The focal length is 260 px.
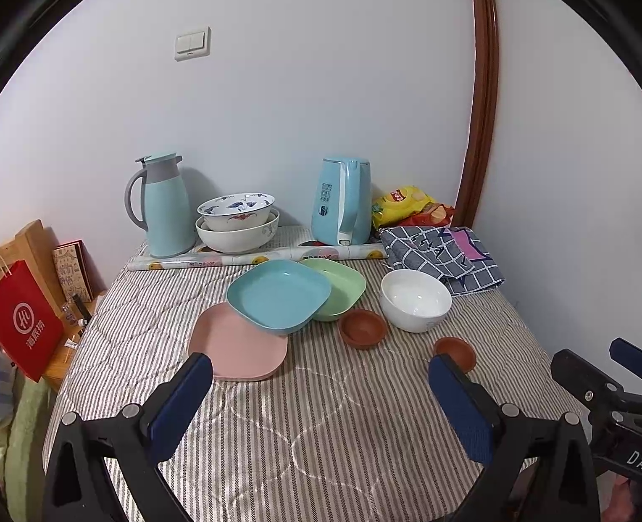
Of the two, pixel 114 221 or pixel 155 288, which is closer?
pixel 155 288

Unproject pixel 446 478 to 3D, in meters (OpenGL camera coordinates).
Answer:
(0.149, -0.249, -0.192)

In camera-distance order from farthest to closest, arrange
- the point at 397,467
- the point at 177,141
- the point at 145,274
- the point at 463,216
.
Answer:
the point at 463,216 → the point at 177,141 → the point at 145,274 → the point at 397,467

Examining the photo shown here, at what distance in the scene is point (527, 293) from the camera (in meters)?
0.517

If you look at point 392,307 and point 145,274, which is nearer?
point 392,307

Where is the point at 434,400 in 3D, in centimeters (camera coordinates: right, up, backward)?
(15.4, -18.5, -28.6)

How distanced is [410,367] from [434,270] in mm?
193

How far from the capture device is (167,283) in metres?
0.466

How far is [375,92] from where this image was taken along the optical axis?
561mm

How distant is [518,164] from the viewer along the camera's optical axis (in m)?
0.509

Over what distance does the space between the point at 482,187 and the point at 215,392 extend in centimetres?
85.9

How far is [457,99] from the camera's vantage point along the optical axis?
583mm

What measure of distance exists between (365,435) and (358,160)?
19.85 inches

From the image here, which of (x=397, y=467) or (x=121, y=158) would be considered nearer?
(x=397, y=467)

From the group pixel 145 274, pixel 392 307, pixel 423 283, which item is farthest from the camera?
pixel 145 274

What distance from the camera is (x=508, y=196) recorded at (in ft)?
1.871

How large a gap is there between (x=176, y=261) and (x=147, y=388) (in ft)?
0.986

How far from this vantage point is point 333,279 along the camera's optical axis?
495 mm

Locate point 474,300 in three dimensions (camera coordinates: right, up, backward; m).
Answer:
(0.327, -0.078, -0.472)

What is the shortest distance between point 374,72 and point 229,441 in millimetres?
803

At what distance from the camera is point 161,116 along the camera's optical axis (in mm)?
490

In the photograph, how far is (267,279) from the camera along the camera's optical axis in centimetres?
42.8

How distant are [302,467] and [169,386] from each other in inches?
9.19
